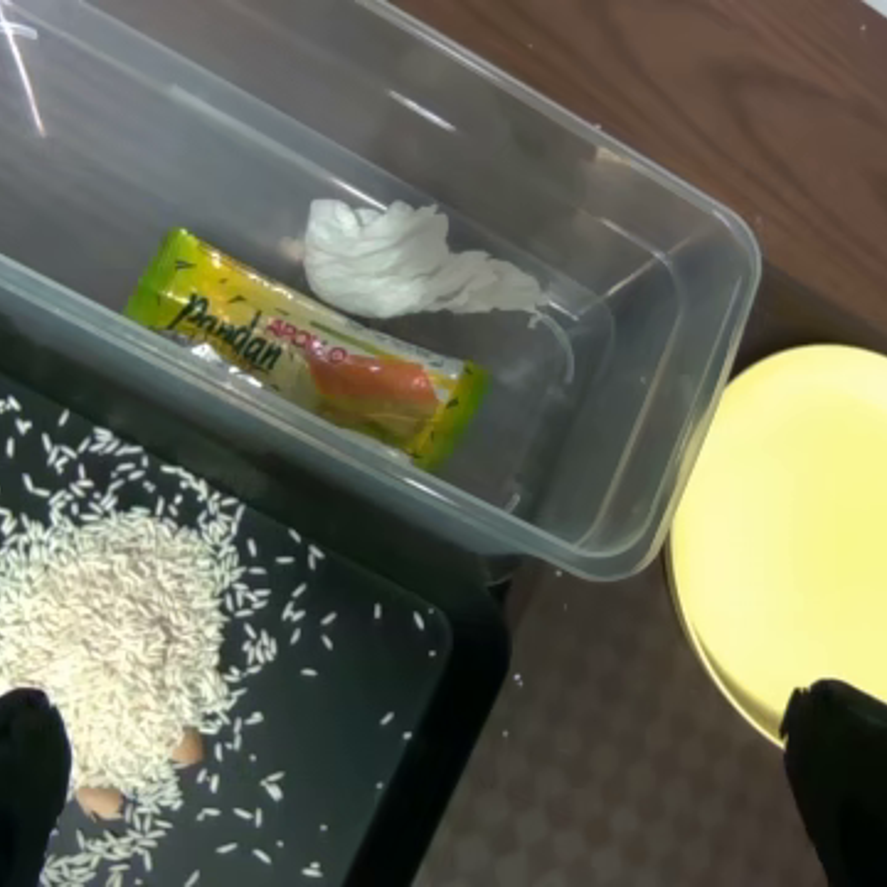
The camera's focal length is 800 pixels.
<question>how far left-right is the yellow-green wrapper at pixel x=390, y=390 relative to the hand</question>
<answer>Left by 0.5 inches.</answer>
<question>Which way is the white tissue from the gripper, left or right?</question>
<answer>Left.</answer>
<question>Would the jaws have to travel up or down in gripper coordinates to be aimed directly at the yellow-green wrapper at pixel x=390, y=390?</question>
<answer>Down.</answer>
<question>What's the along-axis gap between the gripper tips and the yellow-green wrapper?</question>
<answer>8.5 inches.</answer>
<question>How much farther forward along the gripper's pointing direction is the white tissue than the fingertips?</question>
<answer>9.1 inches.</answer>
